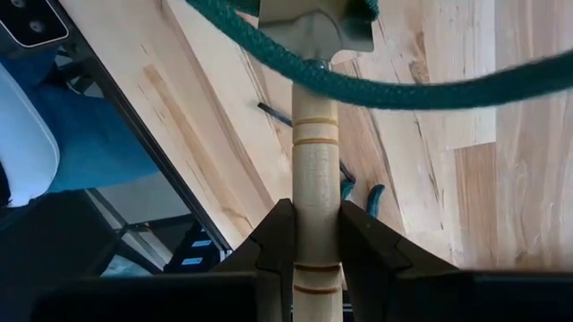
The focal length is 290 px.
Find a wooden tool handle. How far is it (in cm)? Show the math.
Location: (317, 292)
Opposite edges: (293, 203), (339, 203)
Size in the image = 339 − 293 = 46 px
True size ≈ 1.5 cm
Depth = focal length × true size / size in the image = 290 × 1.5 / 46 = 9.5 cm
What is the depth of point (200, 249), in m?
0.58
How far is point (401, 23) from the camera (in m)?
0.21
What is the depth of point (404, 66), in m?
0.23
